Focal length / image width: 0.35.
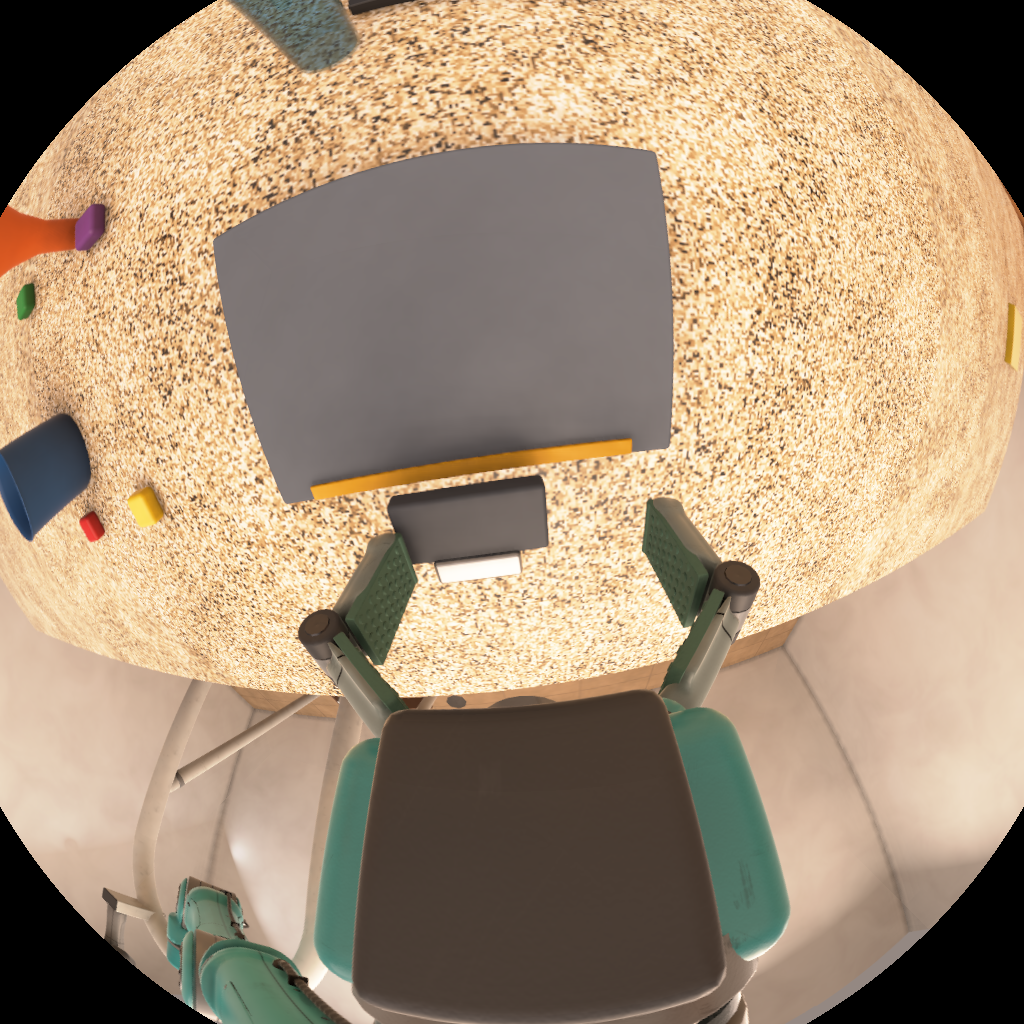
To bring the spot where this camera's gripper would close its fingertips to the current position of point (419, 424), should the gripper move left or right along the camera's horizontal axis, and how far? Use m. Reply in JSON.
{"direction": "left", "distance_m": 0.040}

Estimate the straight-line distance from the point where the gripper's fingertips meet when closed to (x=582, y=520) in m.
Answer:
0.099

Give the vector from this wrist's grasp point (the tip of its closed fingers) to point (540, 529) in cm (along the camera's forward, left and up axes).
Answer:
(0.1, -0.7, 0.4)

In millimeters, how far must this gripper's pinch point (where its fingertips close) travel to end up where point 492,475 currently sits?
77

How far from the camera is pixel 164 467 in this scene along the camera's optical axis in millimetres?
176

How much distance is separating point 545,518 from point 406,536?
54mm

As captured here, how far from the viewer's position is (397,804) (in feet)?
0.080

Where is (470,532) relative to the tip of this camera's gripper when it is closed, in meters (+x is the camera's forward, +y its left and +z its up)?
(-0.001, 0.020, 0.003)

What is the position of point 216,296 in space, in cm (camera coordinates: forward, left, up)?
(12.7, 17.0, 12.4)

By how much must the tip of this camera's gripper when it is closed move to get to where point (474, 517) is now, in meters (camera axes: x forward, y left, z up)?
(-0.004, 0.018, 0.009)

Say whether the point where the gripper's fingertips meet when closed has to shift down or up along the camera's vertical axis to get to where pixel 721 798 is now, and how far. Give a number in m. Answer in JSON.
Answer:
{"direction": "down", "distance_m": 0.030}

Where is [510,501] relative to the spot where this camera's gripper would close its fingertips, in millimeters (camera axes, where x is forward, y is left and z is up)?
(-7, 5, 15)

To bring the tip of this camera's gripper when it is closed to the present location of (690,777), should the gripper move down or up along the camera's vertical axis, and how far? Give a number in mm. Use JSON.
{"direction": "down", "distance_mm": 28}

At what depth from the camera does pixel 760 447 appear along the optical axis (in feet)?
0.672

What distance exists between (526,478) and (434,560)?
0.050m

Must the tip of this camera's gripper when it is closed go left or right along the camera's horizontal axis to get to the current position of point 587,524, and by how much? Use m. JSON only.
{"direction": "right", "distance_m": 0.045}

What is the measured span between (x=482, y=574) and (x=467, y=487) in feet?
0.122

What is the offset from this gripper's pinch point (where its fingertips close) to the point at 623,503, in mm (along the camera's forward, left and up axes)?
(85, -67, 16)

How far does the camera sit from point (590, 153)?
0.258 ft

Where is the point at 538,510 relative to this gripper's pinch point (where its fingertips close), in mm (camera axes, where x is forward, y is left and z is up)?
(-4, -6, 11)
